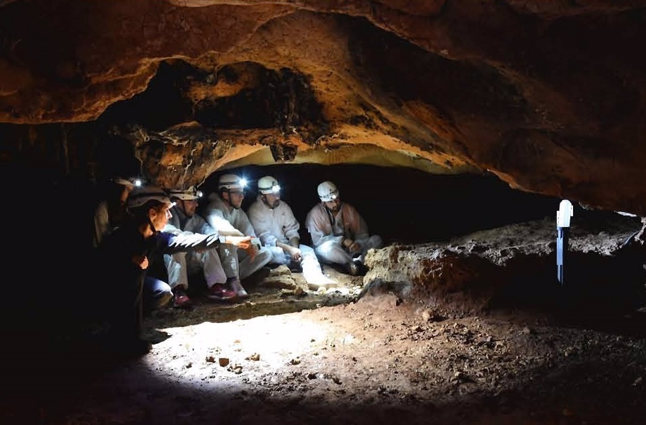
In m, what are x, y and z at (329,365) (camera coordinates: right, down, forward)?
(0.05, 1.32, 4.12)

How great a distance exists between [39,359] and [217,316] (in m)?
2.54

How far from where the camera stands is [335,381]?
3.74 metres

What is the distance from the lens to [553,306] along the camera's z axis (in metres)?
5.08

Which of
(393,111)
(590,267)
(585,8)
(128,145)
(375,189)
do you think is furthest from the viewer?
(375,189)

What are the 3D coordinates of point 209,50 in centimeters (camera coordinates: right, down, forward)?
(-84, -120, 356)

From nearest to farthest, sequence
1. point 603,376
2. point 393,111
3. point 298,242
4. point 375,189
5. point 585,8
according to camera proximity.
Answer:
point 585,8
point 603,376
point 393,111
point 298,242
point 375,189

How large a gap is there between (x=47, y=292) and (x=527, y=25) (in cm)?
473

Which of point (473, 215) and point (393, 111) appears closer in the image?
point (393, 111)

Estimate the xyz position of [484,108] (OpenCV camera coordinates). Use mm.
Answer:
(1210, -777, 3590)

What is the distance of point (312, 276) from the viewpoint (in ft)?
28.7

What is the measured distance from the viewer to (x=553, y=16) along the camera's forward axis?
118 inches

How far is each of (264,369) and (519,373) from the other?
2054mm

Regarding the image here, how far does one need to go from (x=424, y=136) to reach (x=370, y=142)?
1644 mm

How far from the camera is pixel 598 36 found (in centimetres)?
311

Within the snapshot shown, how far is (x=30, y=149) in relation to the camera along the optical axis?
5.68 metres

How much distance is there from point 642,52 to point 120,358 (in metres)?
4.68

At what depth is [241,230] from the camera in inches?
369

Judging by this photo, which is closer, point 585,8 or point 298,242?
point 585,8

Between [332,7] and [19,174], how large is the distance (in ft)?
14.1

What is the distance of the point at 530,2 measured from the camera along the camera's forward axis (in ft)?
9.57

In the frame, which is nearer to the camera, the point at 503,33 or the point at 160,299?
the point at 503,33

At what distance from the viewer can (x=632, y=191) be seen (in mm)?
3174
